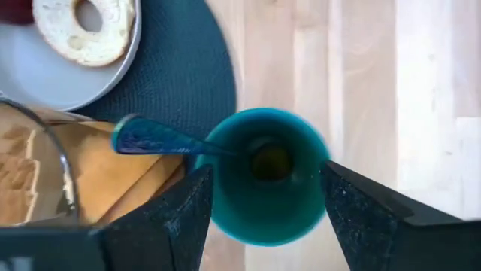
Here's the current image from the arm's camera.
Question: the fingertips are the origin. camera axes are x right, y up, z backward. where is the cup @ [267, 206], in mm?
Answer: (9, -32, -64)

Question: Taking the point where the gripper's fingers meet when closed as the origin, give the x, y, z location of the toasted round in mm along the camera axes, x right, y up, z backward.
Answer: (-160, 107, -139)

